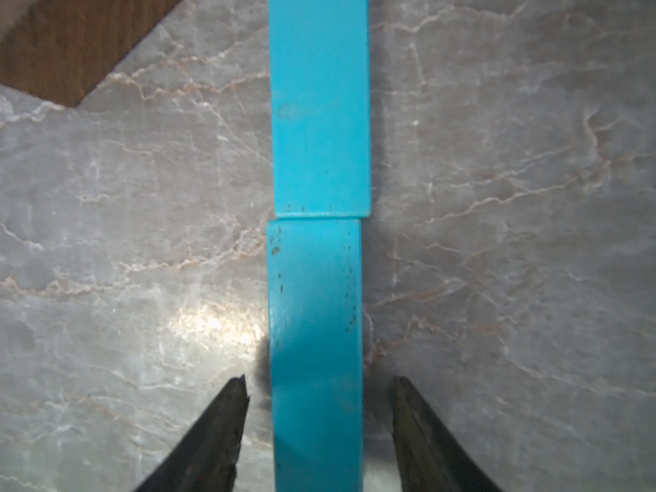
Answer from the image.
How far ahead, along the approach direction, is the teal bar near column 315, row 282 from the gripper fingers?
Approx. 0.5cm.
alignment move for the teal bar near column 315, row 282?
0.0cm to the left and 4.1cm up.
